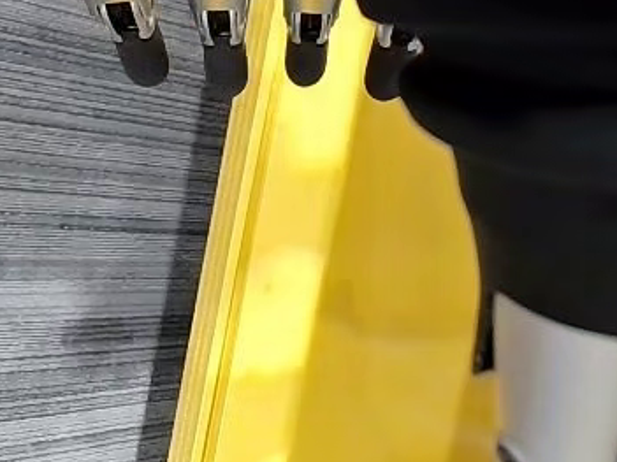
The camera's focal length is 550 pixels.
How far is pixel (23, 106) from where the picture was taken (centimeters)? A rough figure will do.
About 50cm.
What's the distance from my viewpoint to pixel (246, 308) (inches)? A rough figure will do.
About 18in.
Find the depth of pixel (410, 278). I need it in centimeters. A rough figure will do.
About 57cm.
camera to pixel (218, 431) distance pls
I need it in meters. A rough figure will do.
About 0.47m.
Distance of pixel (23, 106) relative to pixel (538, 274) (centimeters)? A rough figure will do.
About 54cm.
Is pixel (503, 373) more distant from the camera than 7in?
No.
